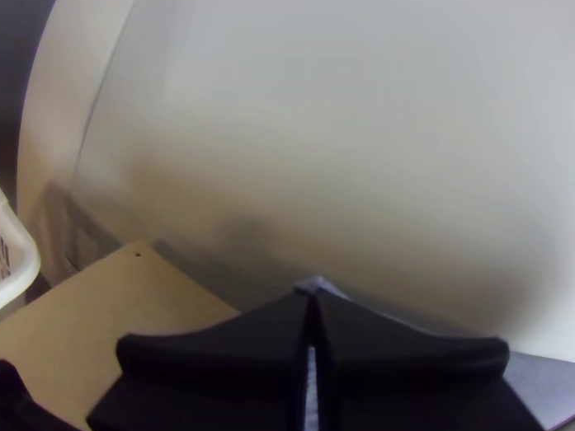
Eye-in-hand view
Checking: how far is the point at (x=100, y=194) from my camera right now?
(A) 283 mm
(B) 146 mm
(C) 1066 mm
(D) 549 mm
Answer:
(D) 549 mm
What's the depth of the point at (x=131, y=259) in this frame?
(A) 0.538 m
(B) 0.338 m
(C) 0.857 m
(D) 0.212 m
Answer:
(B) 0.338 m
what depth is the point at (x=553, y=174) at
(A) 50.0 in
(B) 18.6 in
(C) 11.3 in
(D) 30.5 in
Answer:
(C) 11.3 in
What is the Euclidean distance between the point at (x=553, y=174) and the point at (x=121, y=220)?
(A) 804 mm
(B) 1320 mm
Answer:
(A) 804 mm
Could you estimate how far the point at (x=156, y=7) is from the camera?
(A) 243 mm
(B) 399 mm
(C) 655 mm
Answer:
(B) 399 mm
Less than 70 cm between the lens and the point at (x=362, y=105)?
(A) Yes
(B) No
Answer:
(A) Yes
